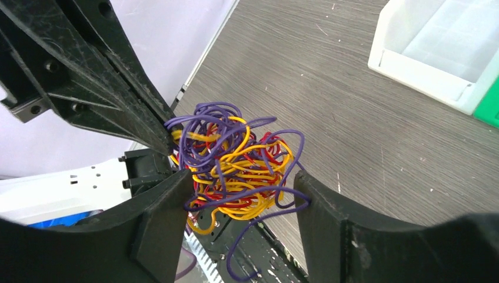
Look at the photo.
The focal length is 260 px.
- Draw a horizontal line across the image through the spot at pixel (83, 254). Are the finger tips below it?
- no
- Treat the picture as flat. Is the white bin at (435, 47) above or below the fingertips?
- above
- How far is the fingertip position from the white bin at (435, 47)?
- 30.1 cm
